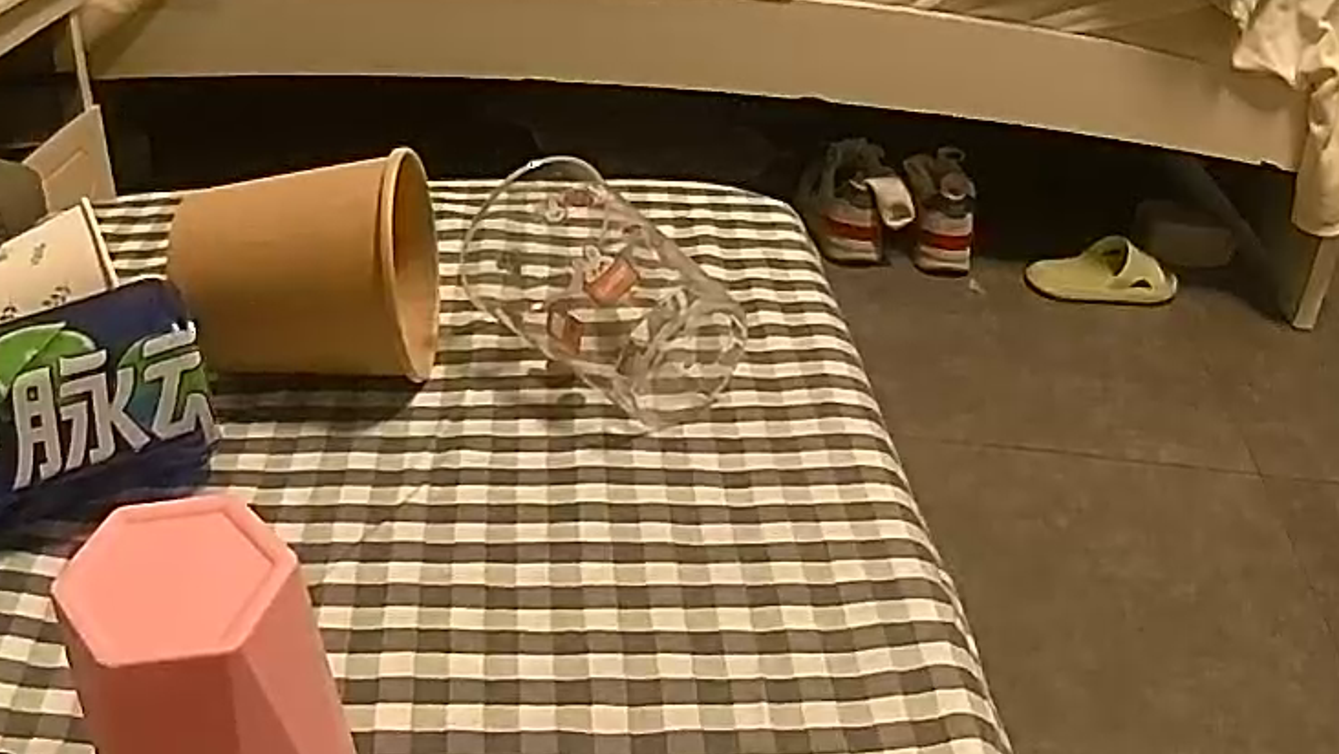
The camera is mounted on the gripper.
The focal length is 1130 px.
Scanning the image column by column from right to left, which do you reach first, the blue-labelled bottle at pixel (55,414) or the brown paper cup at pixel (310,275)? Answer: The brown paper cup
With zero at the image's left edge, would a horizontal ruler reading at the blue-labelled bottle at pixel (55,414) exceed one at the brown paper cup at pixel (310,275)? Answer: No
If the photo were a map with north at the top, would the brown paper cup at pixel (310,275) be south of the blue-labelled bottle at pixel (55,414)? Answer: No
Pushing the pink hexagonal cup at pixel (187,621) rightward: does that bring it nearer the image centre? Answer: Yes
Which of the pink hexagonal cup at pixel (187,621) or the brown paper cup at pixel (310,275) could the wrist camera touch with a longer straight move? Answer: The brown paper cup
